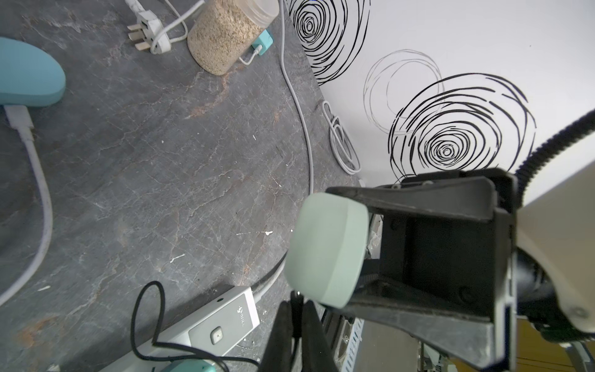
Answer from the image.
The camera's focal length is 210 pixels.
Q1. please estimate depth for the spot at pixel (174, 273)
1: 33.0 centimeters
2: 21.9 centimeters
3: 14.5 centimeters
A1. 2

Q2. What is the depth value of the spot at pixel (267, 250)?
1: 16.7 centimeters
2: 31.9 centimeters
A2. 2

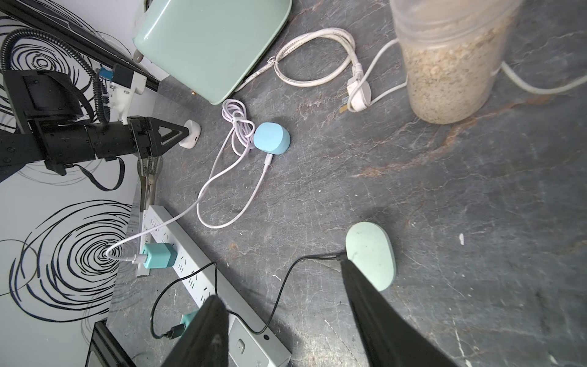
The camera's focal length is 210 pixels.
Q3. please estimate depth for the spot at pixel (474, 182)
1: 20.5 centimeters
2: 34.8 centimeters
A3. 1

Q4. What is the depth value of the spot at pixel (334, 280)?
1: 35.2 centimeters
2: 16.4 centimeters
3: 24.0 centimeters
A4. 3

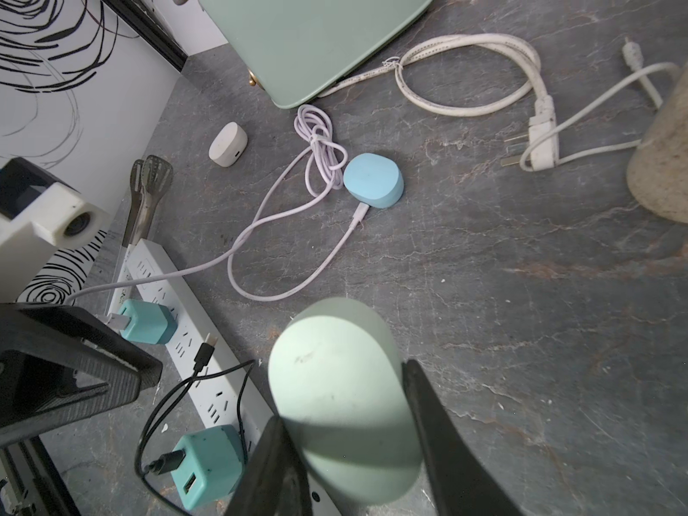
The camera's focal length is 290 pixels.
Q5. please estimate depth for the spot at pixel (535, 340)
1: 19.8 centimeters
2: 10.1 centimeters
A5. 1

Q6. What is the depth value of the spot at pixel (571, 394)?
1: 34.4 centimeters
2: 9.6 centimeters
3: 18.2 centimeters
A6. 3

